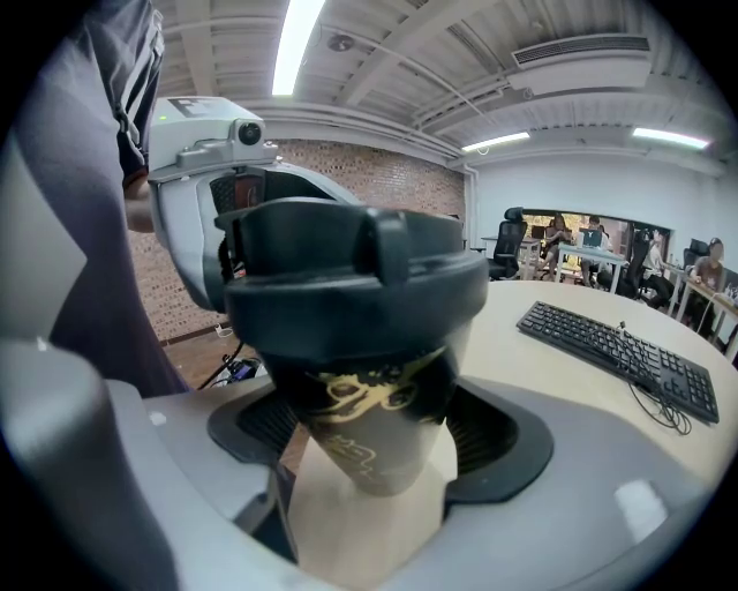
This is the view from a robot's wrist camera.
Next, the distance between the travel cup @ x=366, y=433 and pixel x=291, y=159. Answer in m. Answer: Just about 2.647 metres.
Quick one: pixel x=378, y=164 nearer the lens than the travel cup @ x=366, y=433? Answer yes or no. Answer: no
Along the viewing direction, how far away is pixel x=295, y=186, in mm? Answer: Maybe 117 millimetres.
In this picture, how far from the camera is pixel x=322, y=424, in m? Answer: Maybe 0.064 metres.
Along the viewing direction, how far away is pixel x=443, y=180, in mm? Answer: 3119 millimetres from the camera.
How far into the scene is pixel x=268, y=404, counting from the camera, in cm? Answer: 6.7 centimetres.
